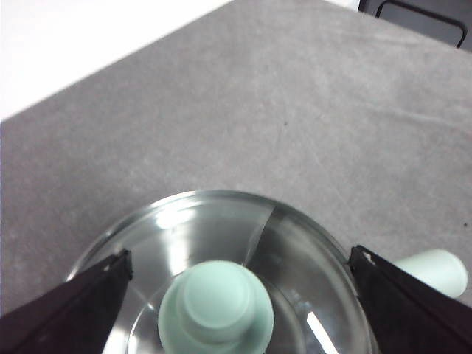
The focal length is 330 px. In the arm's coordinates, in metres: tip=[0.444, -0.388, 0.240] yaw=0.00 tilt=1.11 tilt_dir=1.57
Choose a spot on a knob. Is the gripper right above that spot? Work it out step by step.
Knob: pixel (215, 310)
Going straight down, the gripper lands at: (244, 282)
Error right in the picture ≈ -0.011 m
Error up in the picture ≈ -0.011 m
Picture right, in the arm's axes = (cos(yaw), sin(yaw)) = (cos(0.00), sin(0.00)) = (1.000, 0.000)
Picture up, in the arm's axes = (-sin(yaw), cos(yaw)) = (0.000, 1.000)
Move = error right * picture right + error up * picture up = -0.011 * (1.000, 0.000) + (-0.011) * (0.000, 1.000) = (-0.011, -0.011) m
Target = tip + move = (0.444, -0.388) + (-0.011, -0.011) = (0.433, -0.399) m
Length of the move = sqrt((-0.011)^2 + (-0.011)^2) = 0.016 m
Lined up (within 0.02 m)? 0.016 < 0.02, so yes
